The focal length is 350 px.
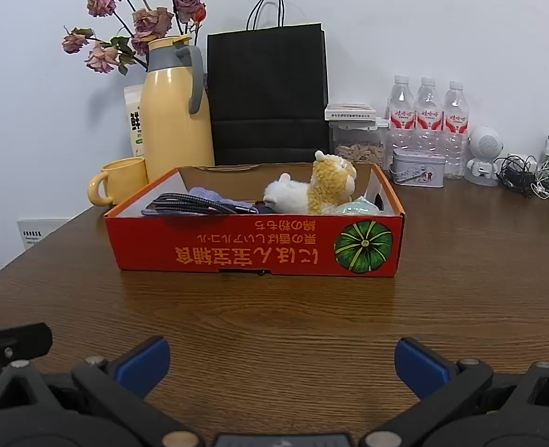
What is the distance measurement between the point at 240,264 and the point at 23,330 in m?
0.245

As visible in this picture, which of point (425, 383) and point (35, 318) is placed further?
point (35, 318)

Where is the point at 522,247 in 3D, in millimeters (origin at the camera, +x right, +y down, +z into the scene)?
(349, 25, 396)

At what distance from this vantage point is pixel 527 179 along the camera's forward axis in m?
0.624

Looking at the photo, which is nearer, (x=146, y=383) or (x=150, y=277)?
(x=146, y=383)

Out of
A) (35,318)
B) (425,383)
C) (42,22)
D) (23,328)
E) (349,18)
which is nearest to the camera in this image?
(425,383)

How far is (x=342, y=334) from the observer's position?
0.898 ft

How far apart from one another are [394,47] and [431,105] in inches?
6.25

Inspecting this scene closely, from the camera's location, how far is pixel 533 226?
458 mm

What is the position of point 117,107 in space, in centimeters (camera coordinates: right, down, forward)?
(-44.8, -34.1, 88.3)

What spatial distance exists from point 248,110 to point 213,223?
43.5 cm

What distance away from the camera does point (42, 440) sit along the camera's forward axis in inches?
1.70

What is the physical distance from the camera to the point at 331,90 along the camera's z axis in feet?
2.480

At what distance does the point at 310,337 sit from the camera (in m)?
0.273

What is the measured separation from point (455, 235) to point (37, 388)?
1.610 feet

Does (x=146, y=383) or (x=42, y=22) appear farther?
(x=42, y=22)

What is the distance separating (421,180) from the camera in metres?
0.650

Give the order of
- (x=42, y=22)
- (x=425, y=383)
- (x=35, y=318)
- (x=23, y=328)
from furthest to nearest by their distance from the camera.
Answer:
1. (x=42, y=22)
2. (x=35, y=318)
3. (x=23, y=328)
4. (x=425, y=383)

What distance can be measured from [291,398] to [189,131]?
0.519 metres

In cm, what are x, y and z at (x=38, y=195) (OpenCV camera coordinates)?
(-88.0, -12.8, 107.3)

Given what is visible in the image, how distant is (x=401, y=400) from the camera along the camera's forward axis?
7.99 inches

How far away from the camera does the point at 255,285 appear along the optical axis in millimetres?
351

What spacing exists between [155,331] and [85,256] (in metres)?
0.229
